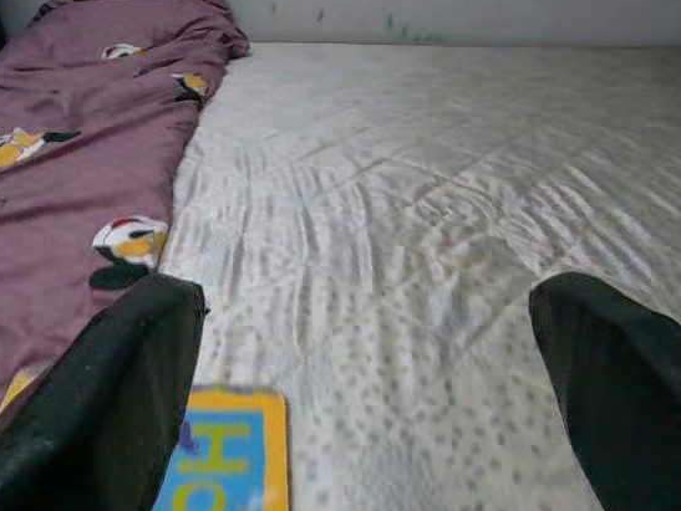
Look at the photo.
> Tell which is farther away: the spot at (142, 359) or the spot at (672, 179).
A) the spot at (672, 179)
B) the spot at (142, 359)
A
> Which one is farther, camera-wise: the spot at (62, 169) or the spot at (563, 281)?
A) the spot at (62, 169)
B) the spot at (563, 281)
A
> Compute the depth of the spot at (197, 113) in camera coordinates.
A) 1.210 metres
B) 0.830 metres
B
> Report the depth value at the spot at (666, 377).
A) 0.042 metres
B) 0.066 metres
B
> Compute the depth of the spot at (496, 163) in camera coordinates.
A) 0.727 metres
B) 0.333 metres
A
